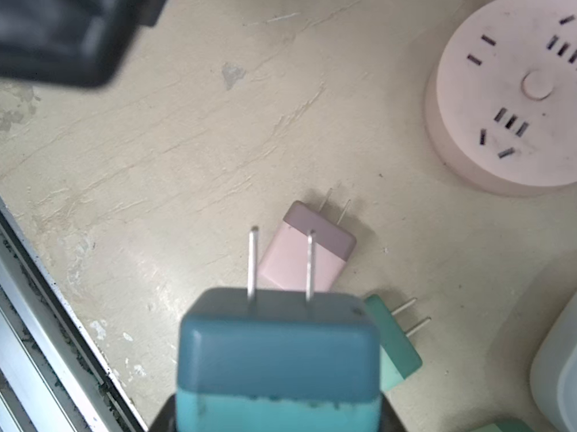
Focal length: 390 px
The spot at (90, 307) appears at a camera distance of 25.1 centimeters.
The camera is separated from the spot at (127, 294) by 24.9 centimeters.
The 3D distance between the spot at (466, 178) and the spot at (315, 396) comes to 18.9 centimeters.
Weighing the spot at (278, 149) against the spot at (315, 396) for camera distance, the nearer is the spot at (315, 396).
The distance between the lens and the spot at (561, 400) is 19.0 centimeters.
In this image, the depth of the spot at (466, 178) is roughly 22.7 centimeters.
